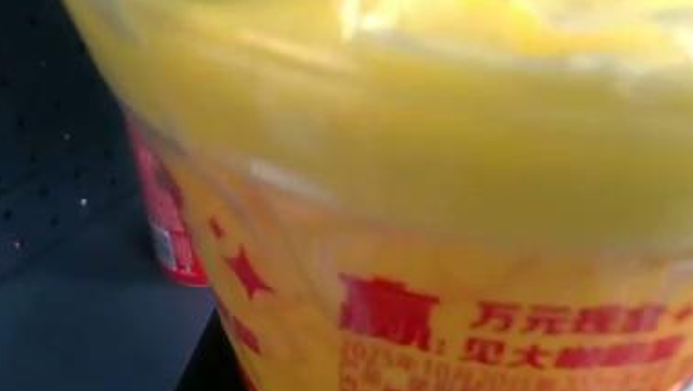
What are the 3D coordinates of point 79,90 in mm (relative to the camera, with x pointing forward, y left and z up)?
(356, 155, 61)

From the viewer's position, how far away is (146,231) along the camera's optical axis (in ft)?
1.339

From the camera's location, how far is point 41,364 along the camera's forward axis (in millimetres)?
319

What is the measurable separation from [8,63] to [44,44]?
0.90 inches

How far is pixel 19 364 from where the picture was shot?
31.7 centimetres

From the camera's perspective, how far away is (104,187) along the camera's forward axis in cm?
40.5

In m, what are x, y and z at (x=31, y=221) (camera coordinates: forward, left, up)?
(0.359, 0.188, -0.016)

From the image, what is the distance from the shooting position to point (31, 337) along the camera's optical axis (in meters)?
0.331

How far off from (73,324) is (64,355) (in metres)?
0.021

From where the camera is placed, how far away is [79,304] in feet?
1.162

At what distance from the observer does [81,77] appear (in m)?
0.354

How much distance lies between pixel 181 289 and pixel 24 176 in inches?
4.36

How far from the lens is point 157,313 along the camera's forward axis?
358 mm

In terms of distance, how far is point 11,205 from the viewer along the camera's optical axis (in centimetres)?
34.1

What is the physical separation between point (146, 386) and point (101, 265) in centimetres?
9.8

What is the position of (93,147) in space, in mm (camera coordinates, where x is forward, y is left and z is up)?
(383, 159, 30)
